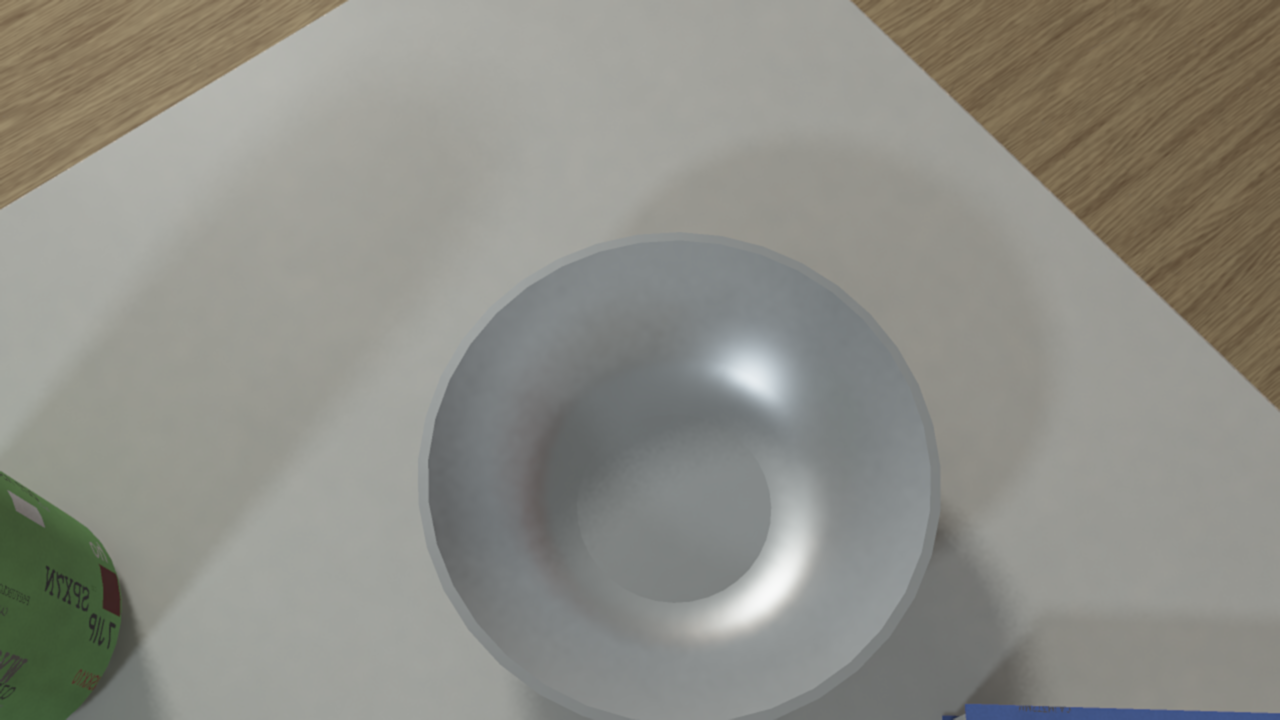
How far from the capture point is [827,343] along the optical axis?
406 millimetres

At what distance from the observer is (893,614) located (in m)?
0.356

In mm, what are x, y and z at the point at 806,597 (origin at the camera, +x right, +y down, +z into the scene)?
(52, 75, 394)

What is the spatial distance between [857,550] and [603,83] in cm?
20.6

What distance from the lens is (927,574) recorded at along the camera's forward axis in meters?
0.411

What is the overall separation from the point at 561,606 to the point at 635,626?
0.97 inches

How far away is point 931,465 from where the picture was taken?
1.224 feet

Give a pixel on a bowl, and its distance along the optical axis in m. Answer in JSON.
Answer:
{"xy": [679, 481], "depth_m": 0.418}

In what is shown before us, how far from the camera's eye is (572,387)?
0.421 meters

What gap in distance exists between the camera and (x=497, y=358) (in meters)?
0.399

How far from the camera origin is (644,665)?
0.383m

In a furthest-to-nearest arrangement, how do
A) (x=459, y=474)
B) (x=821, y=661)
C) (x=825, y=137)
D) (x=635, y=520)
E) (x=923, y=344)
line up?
(x=825, y=137) → (x=923, y=344) → (x=635, y=520) → (x=459, y=474) → (x=821, y=661)

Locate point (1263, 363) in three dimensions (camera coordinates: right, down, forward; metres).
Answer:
(0.564, 0.003, 1.137)

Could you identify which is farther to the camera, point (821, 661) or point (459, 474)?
point (459, 474)

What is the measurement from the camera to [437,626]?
403mm

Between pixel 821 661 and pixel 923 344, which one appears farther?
pixel 923 344

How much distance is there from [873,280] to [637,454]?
0.108 metres

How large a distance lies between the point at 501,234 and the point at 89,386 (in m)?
0.152
